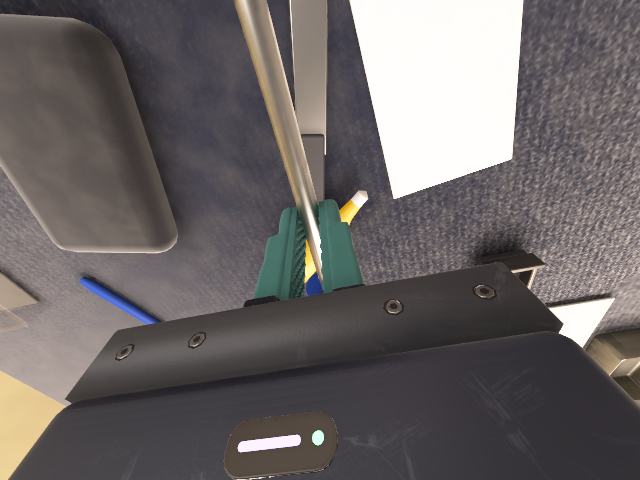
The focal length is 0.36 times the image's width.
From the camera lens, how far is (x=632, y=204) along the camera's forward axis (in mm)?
353

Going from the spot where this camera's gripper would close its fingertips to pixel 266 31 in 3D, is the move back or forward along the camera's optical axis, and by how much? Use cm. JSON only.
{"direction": "back", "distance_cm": 5.9}

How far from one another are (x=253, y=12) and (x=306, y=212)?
0.273ft

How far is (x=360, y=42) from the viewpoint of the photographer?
0.782 feet

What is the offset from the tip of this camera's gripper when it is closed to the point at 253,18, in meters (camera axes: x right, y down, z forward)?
(-0.019, -0.067, -0.062)

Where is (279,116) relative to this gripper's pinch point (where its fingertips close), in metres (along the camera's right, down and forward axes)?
(-0.013, -0.040, -0.044)

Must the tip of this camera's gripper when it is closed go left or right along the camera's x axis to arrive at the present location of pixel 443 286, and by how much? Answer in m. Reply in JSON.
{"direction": "right", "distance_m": 0.035}

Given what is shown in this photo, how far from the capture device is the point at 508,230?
14.62 inches

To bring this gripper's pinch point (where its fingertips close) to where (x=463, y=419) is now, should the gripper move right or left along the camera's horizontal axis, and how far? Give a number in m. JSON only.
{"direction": "right", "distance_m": 0.027}

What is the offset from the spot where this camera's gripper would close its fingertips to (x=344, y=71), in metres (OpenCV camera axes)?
(0.030, -0.159, 0.101)

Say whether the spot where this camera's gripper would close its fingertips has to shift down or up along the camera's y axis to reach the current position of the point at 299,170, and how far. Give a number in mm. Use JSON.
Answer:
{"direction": "up", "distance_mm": 21}

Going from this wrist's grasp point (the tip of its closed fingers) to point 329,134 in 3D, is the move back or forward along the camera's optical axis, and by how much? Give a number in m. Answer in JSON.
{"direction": "forward", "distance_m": 0.135}

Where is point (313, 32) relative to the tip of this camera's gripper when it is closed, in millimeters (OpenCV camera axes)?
(-1, -181, 79)

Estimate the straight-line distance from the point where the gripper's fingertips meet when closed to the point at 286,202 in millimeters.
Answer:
190

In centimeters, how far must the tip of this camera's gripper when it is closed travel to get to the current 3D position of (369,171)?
19.0

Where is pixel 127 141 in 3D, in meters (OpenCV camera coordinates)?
(-0.192, -0.098, 0.246)

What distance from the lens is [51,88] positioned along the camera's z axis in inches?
8.34

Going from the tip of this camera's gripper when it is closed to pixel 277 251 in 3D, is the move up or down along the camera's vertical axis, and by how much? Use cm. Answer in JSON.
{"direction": "down", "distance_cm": 1.9}
